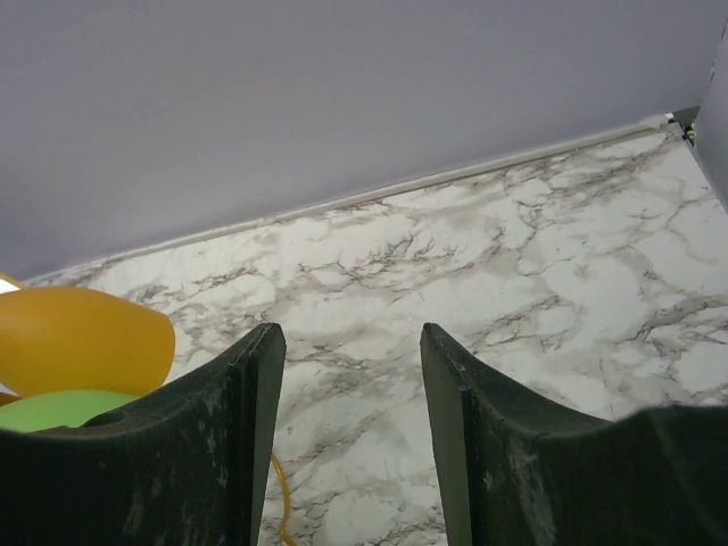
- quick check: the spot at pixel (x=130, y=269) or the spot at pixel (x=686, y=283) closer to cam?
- That would be the spot at pixel (x=686, y=283).
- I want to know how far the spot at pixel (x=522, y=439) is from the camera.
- I'd estimate 1.9 in.
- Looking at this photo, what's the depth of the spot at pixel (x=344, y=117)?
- The spot at pixel (x=344, y=117) sits about 19.9 in away.
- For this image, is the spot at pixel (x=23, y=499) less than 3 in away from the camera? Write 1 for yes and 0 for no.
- 1
